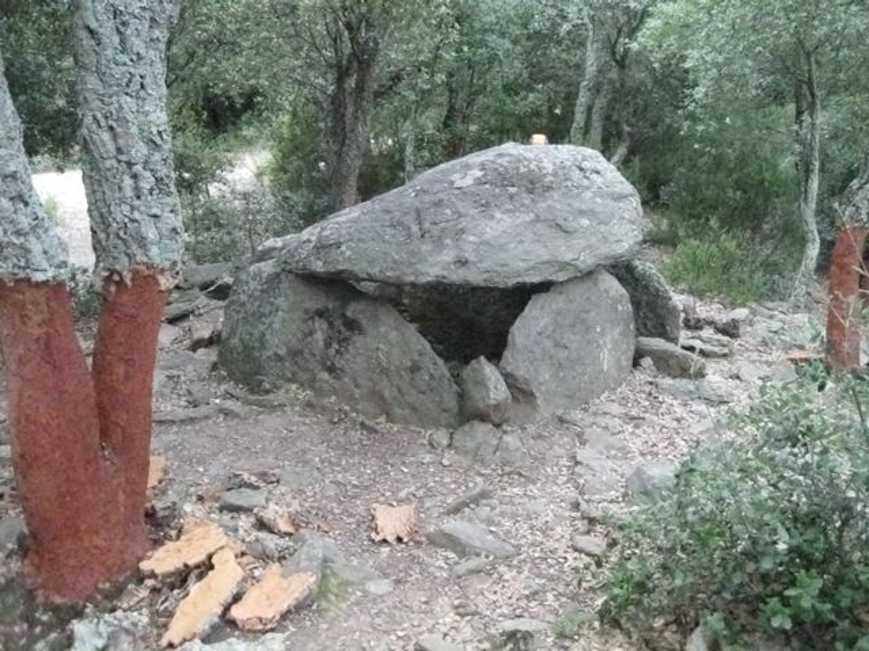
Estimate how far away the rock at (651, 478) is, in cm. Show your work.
Endpoints: (625, 480), (675, 480)
Physical size ≈ 26.3 cm
Size in pixels = 675 − 625 = 50 px
Focal length ≈ 920 px
Distance = focal length × physical size ÷ size in pixels = 920 × 26.3 ÷ 50 = 483.9 cm
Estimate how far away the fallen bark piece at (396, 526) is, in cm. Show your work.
Endpoints: (372, 523), (416, 523)
Physical size ≈ 22.3 cm
Size in pixels = 416 − 372 = 44 px
Distance = focal length × physical size ÷ size in pixels = 920 × 22.3 ÷ 44 = 466.3 cm
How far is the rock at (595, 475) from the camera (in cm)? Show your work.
Endpoints: (589, 448), (589, 496)
Physical size ≈ 28.1 cm
Size in pixels = 496 − 448 = 48 px
Distance = focal length × physical size ÷ size in pixels = 920 × 28.1 ÷ 48 = 538.6 cm
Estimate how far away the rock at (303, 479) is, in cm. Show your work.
Endpoints: (280, 476), (322, 479)
Physical size ≈ 23.1 cm
Size in pixels = √((322 − 280)² + (479 − 476)²) = 42 px
Distance = focal length × physical size ÷ size in pixels = 920 × 23.1 ÷ 42 = 506.0 cm
